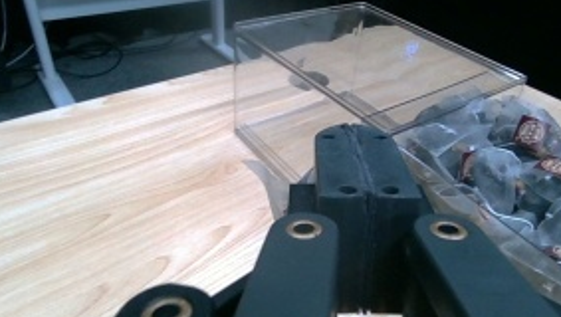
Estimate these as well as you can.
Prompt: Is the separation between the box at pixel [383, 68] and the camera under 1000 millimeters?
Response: Yes.

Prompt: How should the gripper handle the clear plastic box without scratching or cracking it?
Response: Grip it gently by an edge and lift it slowly rather than dragging or squeezing it hard.

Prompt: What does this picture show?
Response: A dark robot gripper is over a light wood-grain table, with an empty-looking clear box and a clear container of small translucent bags with dark red labels.

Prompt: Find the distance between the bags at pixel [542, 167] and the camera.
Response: Looks like 248 millimeters.

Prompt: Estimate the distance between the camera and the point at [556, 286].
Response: 196 millimeters from the camera.

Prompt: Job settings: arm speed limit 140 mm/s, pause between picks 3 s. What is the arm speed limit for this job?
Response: 140 mm/s

